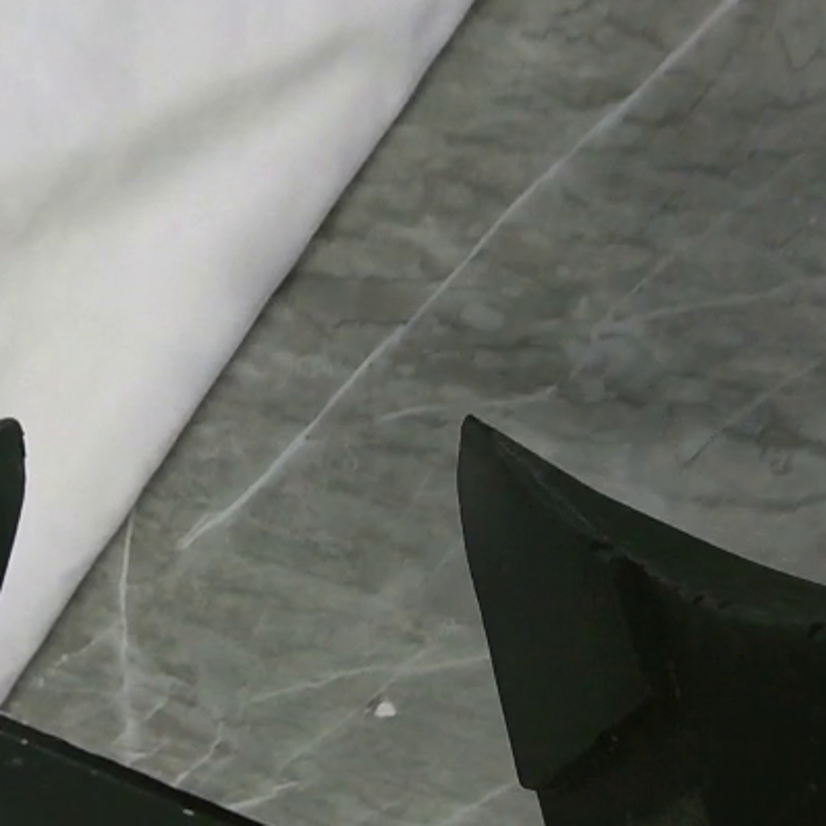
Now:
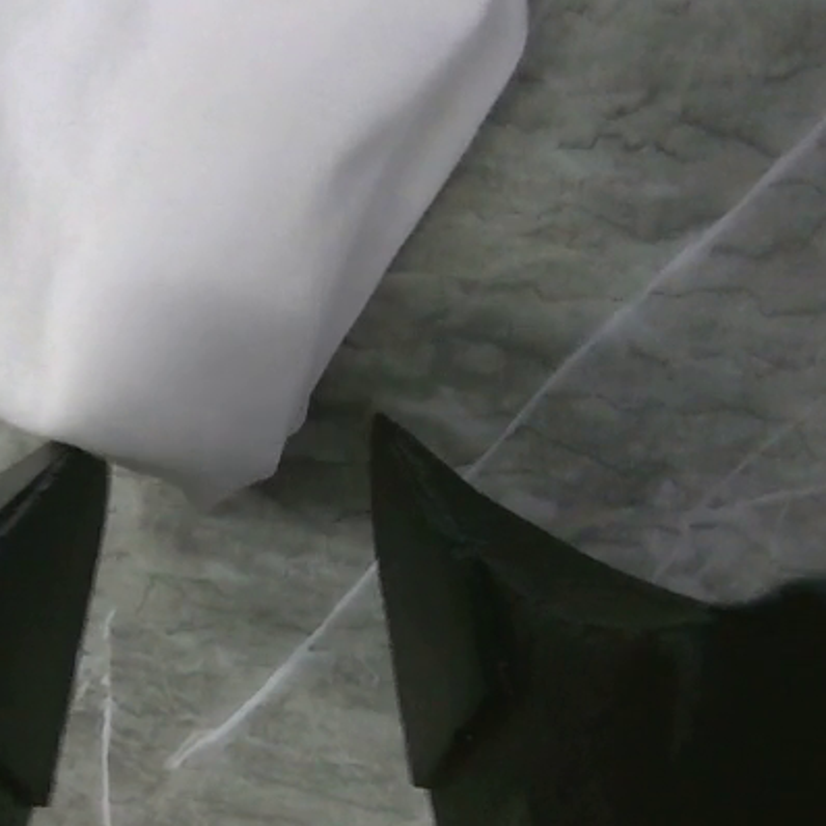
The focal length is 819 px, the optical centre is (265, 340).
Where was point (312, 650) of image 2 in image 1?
[308, 439]
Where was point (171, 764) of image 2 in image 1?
[182, 545]
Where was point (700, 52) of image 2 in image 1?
out of view
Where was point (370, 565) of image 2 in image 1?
[361, 364]
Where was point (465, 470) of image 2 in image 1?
[437, 285]
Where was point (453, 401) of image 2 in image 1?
[433, 229]
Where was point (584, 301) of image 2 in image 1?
[532, 154]
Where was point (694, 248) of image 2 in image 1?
[610, 116]
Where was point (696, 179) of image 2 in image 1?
[614, 65]
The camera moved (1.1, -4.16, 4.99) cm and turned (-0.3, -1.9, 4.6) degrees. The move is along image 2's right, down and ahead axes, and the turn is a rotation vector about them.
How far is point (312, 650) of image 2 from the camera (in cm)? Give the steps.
Match in image 1: (308, 439)
Lens distortion: small
Corrected for the turn = (308, 439) rotated by (0.3, 1.9, -4.6) degrees = (343, 430)
Parallax in y = 430 - 650 = -220 px
Pixels from centre = 430 - 340 = 90 px
Depth = (focal length * move down - pixels from centre * move ahead) / parallax = (819 * (-4.16) - 90 * 4.99) / (-220) = (-3407.04 - 449.1) / (-220) = -3856.14 / (-220) = 17.5 cm
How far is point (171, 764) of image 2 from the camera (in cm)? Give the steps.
Match in image 1: (182, 545)
Lens distortion: small
Corrected for the turn = (182, 545) rotated by (0.3, 1.9, -4.6) degrees = (226, 545)
Parallax in y = 545 - 764 = -219 px
Pixels from centre = 545 - 340 = 205 px
Depth = (focal length * move down - pixels from centre * move ahead) / parallax = (819 * (-4.16) - 205 * 4.99) / (-219) = (-3407.04 - 1022.95) / (-219) = -4429.99 / (-219) = 20.2 cm
